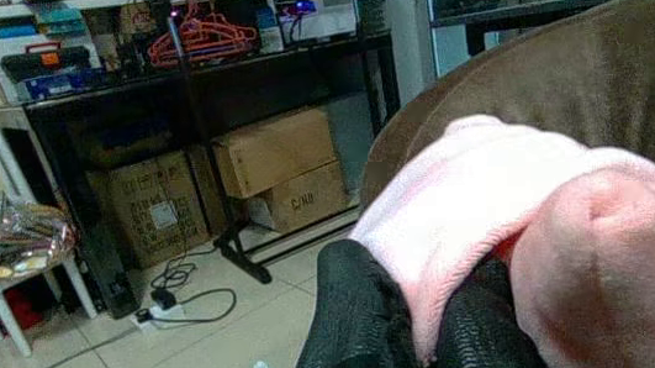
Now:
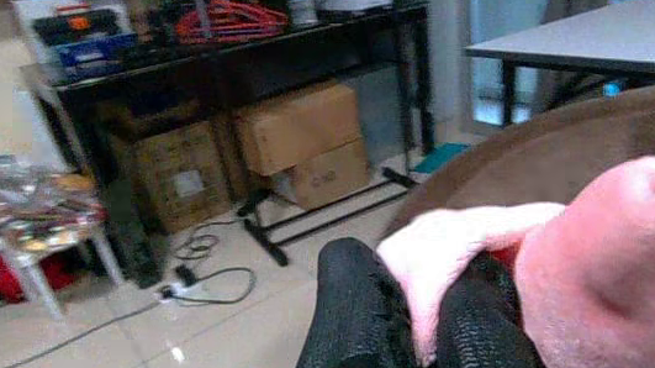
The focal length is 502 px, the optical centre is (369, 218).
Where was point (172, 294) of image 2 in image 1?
[150, 316]
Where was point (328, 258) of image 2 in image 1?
on the gripper
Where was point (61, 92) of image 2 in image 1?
[29, 110]
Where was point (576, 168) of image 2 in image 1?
[552, 68]
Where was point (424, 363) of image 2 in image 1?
on the gripper
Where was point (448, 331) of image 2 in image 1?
on the gripper
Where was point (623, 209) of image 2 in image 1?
on the gripper
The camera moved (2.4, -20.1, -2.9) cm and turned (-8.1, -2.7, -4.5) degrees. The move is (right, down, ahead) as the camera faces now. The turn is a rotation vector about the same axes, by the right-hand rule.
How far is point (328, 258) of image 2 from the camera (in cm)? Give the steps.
Same point in image 1: it moves with the camera, so can't triangulate
Depth by eye ≈ 9.2 cm
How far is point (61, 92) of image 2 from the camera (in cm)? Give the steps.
Same point in image 1: (29, 110)
Lens distortion: small
With the camera's turn undone = (29, 110) rotated by (8.1, 2.7, 4.5) degrees = (61, 11)
Disparity in y = 11 − 92 = -81 px
Pixels from centre = 11 − 218 = -207 px
Depth = (focal length × move down − pixels from centre × move ahead) / disparity = (502 × (-20.1) − (-207) × (-2.9)) / (-81) = (-10090.2 − 600.3) / (-81) = -10690.5 / (-81) = 132.0 cm
